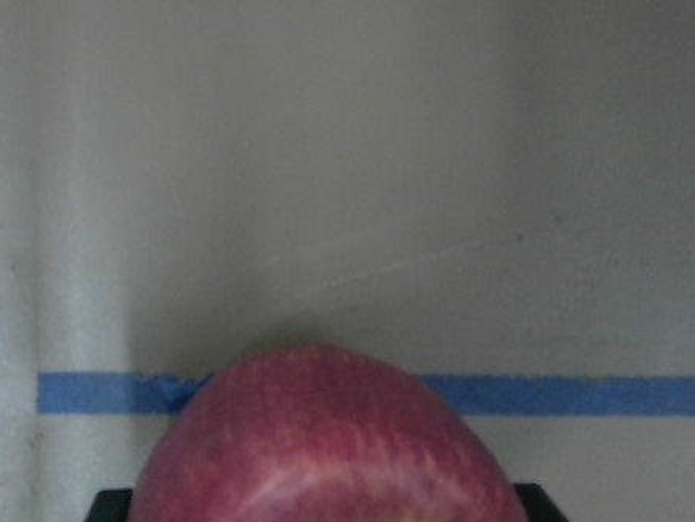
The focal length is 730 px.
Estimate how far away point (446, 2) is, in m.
0.160
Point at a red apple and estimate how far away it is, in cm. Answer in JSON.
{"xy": [315, 493], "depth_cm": 12.5}
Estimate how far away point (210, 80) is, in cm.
16.0
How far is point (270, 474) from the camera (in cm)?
12.6
